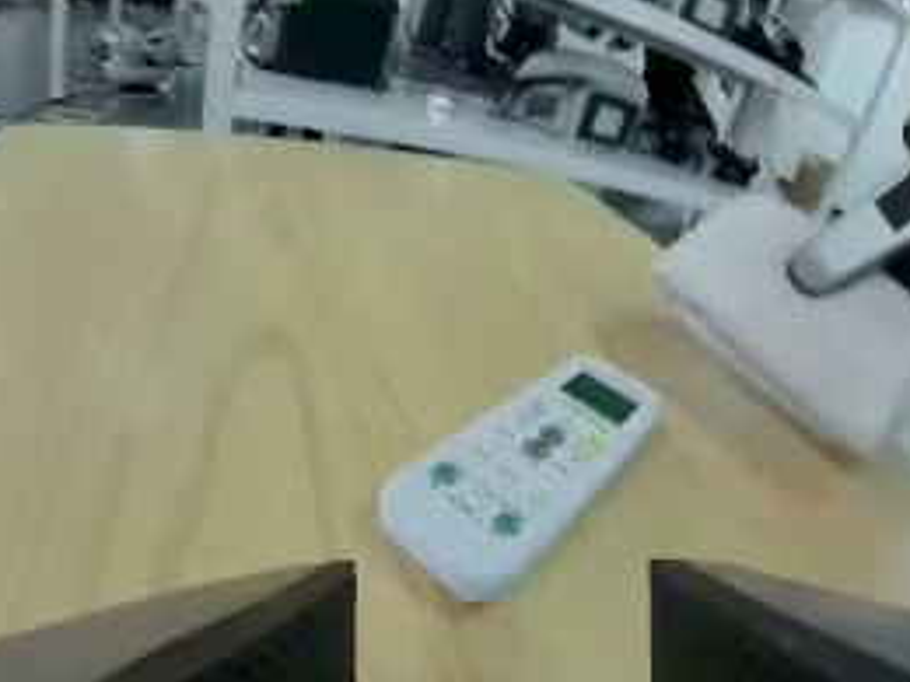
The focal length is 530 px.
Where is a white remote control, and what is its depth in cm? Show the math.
Pixel: (516, 473)
Edge pixels: (473, 421), (580, 517)
Apparent size = √((580 − 473)² + (517 − 421)²) = 144 px
Physical size ≈ 4.9 cm
Distance = focal length × physical size / apparent size = 530 × 4.9 / 144 = 18.0 cm
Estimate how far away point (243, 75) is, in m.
0.98
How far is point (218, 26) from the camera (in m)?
0.78
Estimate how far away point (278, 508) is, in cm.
15.5
